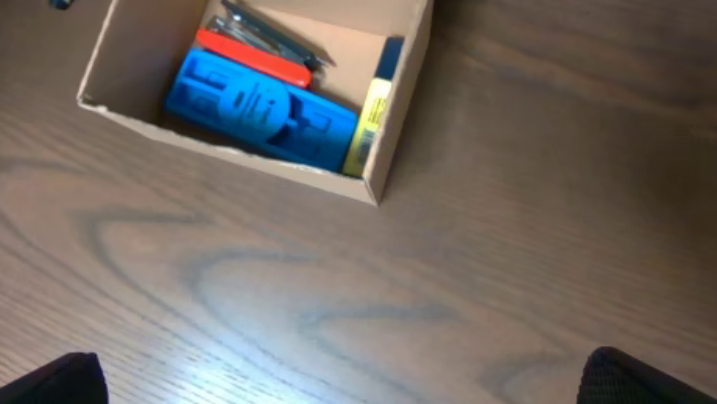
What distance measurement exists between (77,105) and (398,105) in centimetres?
27.9

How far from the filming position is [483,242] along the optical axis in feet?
1.21

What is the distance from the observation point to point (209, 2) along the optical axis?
413 millimetres

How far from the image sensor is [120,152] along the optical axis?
0.40 m

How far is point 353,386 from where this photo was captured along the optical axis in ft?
1.19

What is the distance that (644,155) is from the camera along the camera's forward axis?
14.54 inches

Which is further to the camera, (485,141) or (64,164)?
(64,164)

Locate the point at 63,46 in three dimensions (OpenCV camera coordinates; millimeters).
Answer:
(-255, -134, 423)

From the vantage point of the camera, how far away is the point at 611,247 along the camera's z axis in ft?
1.19

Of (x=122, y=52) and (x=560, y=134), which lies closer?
(x=122, y=52)

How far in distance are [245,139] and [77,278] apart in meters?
0.18

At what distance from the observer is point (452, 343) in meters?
0.36

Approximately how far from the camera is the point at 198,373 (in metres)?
0.37

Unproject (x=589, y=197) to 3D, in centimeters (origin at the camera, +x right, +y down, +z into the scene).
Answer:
(16.5, -0.3, 36.8)

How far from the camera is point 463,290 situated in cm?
36.6

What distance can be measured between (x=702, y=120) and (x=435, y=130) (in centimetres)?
18.8

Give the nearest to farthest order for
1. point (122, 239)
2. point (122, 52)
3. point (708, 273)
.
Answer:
point (122, 52) → point (708, 273) → point (122, 239)

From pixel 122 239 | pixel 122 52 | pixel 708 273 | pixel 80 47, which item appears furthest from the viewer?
pixel 80 47

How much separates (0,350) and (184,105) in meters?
0.25

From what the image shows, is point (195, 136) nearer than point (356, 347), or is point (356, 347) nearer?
point (356, 347)

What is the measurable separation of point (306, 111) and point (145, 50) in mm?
123

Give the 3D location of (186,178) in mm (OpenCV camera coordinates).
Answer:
(-137, -19, 396)

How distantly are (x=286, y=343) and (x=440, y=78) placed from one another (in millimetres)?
231
